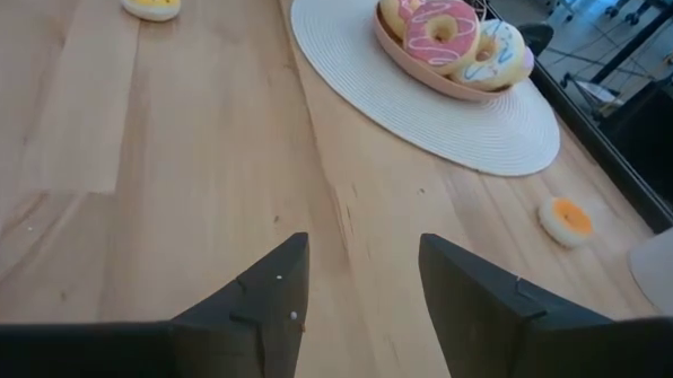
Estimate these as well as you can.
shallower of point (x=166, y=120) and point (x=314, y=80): Point (x=166, y=120).
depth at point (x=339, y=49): 15.5 in.
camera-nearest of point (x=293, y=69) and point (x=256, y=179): Point (x=256, y=179).
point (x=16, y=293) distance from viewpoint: 6.6 in.
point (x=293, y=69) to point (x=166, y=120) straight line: 5.3 in.
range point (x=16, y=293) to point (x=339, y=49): 13.2 in.
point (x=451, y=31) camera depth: 15.5 in.
